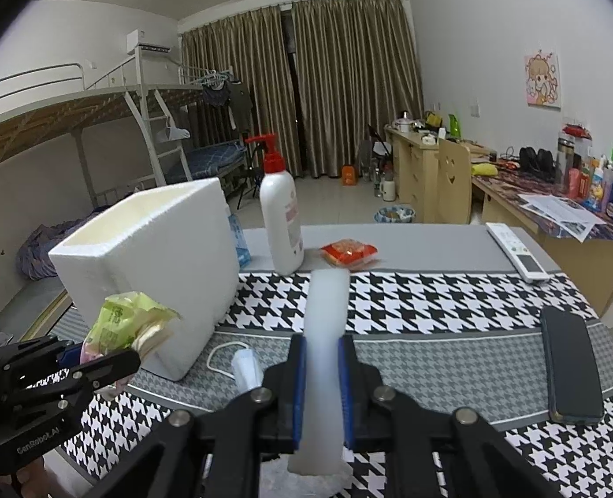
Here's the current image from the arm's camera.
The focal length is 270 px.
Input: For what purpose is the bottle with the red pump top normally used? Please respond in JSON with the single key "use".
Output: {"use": "dispensing a liquid, such as soap or lotion, by pressing the pump"}
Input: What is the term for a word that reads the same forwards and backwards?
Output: A palindrome
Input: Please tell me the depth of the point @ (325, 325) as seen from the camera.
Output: ~12.1 cm
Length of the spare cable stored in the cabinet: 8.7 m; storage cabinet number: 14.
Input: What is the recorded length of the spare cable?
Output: 8.7 m
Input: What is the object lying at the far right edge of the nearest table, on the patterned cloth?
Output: It is a dark smartphone lying flat on the cloth.
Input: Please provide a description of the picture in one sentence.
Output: Black robotic grippers reach over a table with a black-and-white patterned cloth holding various household items, in a room with a metal bunk bed, desks and long curtains.
